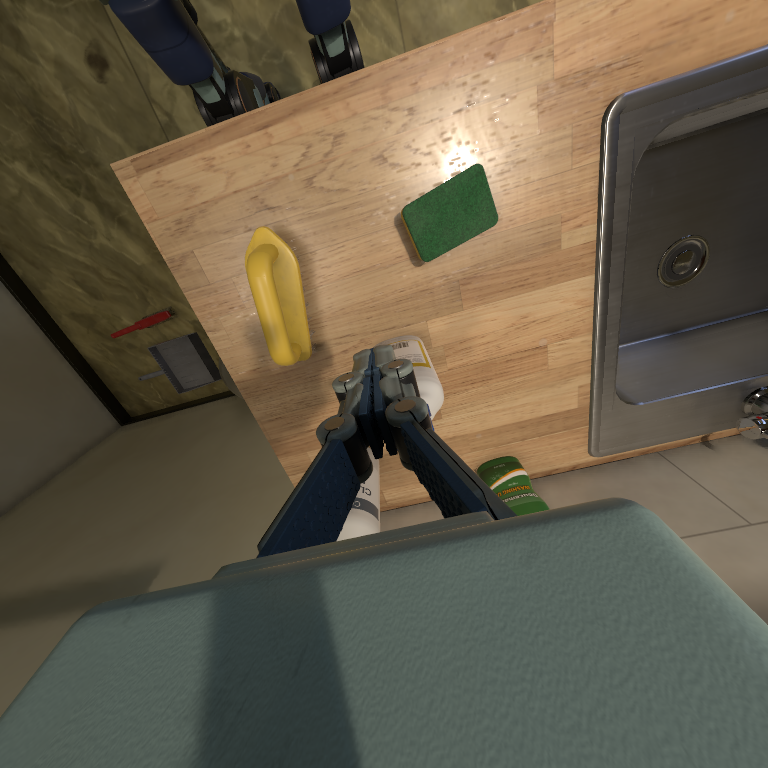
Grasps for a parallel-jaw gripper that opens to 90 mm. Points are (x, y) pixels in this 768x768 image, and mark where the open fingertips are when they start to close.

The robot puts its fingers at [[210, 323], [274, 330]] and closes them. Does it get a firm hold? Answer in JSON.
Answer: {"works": false, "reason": "finger_hits_object"}

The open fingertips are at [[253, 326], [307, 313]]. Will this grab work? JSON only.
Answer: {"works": true}

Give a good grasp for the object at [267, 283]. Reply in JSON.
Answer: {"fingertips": [[241, 291], [309, 315]]}

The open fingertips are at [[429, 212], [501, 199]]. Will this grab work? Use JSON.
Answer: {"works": false, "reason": "finger_hits_object"}

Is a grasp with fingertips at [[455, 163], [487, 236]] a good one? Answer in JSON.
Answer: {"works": true}

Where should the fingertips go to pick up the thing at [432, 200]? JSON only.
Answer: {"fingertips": [[431, 178], [459, 252]]}

